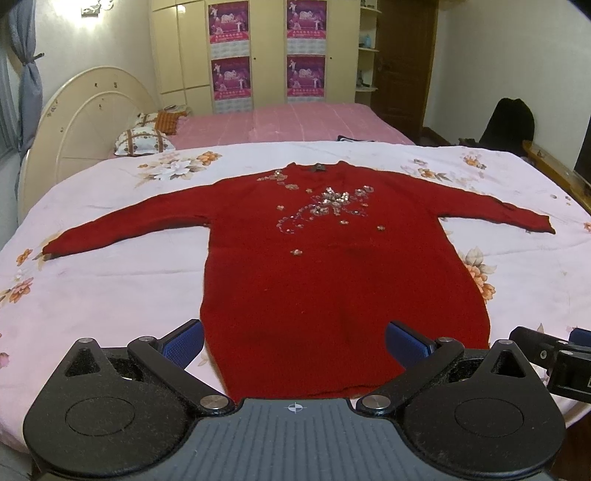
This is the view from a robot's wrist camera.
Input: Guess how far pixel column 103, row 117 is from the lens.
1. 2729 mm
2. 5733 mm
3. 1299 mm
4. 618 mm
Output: 3
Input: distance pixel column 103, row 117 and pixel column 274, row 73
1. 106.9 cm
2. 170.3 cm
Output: 2
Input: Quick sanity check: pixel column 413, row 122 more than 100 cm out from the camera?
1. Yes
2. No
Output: 1
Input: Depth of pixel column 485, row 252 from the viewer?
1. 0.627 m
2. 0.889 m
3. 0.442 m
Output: 3
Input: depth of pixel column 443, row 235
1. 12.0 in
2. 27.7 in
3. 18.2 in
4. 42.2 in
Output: 3
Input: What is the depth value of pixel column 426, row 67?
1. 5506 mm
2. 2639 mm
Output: 2
